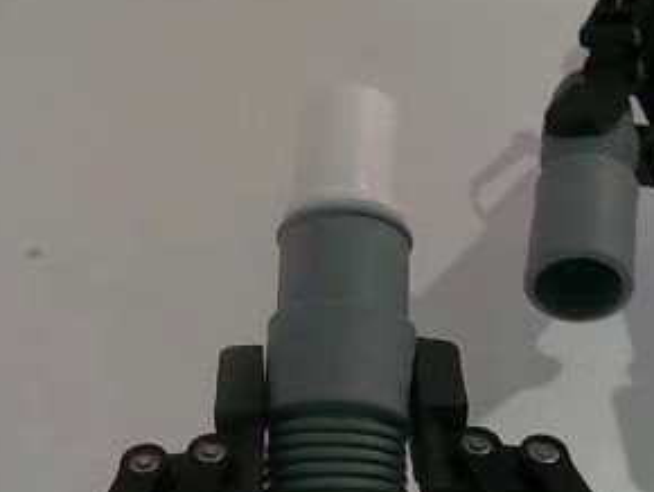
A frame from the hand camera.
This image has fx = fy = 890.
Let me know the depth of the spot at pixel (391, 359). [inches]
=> 6.5
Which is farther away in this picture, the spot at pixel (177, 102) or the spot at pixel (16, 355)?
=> spot at pixel (177, 102)
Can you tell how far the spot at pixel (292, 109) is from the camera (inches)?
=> 17.9
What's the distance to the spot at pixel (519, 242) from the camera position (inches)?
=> 15.7
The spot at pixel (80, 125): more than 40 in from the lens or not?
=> no
